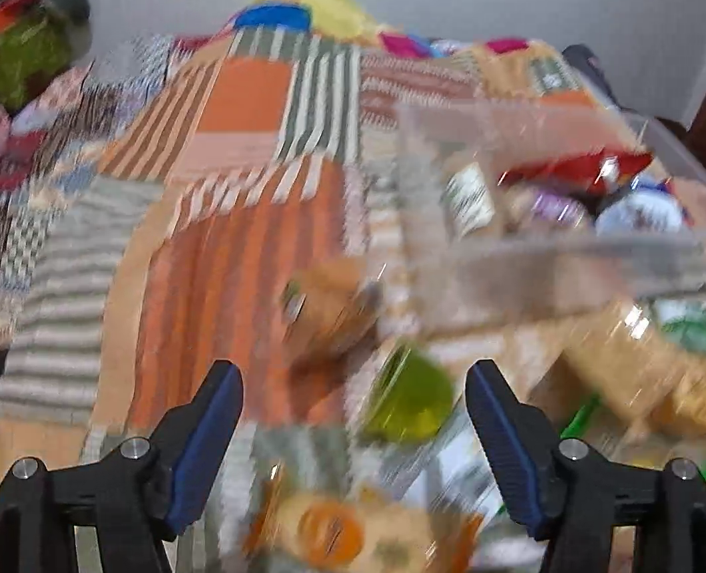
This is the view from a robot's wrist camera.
Let me check the distance from the spot at pixel (279, 542) to the spot at pixel (606, 1). Give it in cm.
about 200.3 cm
So how far away from us is the spot at pixel (490, 96) in this picture (cm)?
about 57.2 cm
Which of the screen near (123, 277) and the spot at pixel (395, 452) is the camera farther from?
not in view
Any orange-printed pack in view?
yes
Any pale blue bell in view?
no
